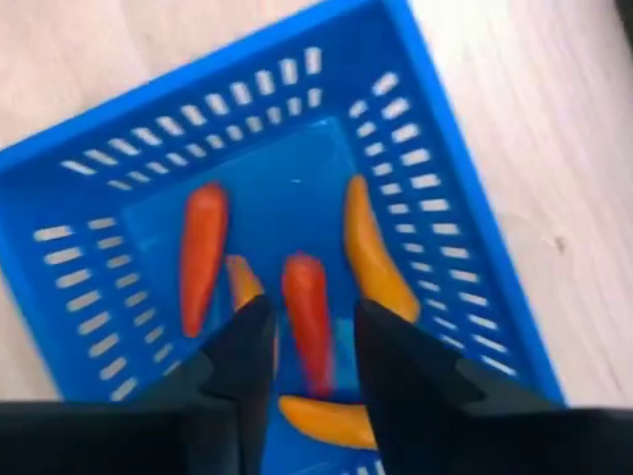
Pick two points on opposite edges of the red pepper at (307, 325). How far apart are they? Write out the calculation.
Real span ≈ 1.2 cm
Edges: (291, 328), (329, 323)
Span in pixels = √((329 - 291)² + (328 - 323)²) = 38 px
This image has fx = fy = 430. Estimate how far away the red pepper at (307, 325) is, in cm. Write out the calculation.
Distance from the camera = focal length × real span / span in pixels = 430 × 1.2 / 38 = 13.6 cm
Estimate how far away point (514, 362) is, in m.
0.107
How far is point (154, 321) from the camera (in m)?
0.149
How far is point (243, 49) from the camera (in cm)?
9.6
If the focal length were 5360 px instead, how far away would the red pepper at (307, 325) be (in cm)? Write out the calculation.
Distance from the camera = focal length × real span / span in pixels = 5360 × 1.2 / 38 = 169.3 cm
